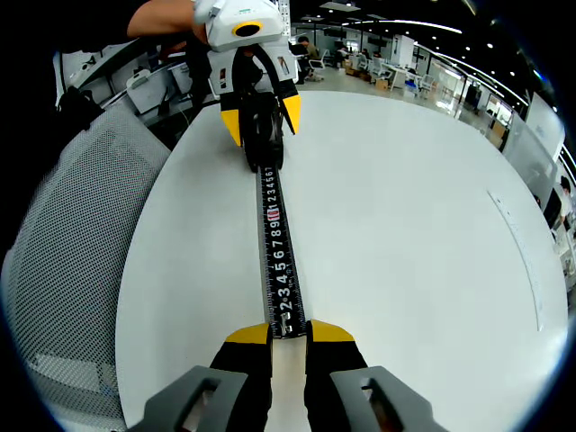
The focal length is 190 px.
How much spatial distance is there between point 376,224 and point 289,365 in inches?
5.59

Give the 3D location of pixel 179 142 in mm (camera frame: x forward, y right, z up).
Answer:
(291, -211, 165)

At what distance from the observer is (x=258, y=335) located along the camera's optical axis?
0.276 ft

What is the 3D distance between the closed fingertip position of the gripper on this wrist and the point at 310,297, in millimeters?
18

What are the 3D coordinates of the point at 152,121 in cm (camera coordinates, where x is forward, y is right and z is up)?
(75.1, -79.6, 62.6)

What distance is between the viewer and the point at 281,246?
152 millimetres

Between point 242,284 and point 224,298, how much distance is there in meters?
0.018

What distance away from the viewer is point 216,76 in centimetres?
17.0

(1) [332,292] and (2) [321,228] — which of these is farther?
(2) [321,228]

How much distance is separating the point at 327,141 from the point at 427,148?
18.7cm

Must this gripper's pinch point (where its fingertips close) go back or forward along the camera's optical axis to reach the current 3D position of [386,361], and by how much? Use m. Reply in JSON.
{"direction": "back", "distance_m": 0.023}

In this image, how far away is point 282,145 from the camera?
0.207 metres

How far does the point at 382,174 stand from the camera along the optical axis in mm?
205

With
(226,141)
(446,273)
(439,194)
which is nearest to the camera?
(446,273)

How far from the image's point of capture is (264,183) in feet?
0.638

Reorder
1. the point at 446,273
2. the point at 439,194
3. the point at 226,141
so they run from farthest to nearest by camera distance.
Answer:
1. the point at 226,141
2. the point at 439,194
3. the point at 446,273

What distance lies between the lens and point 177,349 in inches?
4.39

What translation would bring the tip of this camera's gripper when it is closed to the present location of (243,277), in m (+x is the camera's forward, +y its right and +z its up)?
(0.021, -0.042, 0.023)

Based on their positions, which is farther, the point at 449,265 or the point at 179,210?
the point at 179,210

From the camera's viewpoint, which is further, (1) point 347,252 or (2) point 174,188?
(2) point 174,188

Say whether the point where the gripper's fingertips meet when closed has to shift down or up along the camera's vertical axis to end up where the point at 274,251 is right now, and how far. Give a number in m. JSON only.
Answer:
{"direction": "up", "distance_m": 0.044}

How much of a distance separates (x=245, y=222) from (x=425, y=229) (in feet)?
0.598

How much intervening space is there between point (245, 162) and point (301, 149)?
7.5 cm

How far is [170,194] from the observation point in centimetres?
20.7

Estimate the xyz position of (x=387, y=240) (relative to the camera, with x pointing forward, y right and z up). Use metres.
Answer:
(0.158, 0.088, -0.010)

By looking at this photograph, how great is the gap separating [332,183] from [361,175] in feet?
0.127

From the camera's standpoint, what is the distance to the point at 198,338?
0.118 metres
